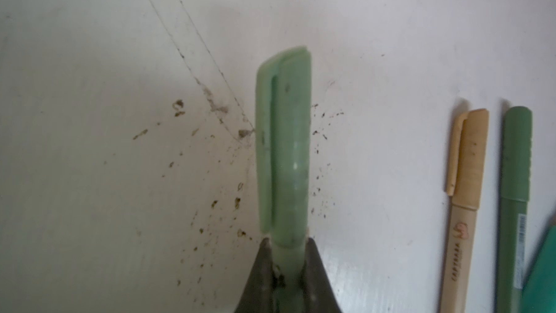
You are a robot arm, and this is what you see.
**Question:** Between the tan pen seen at (470, 126) and the sage-green pen seen at (516, 159), which lies closer to the gripper fingers?
**Answer:** The tan pen.

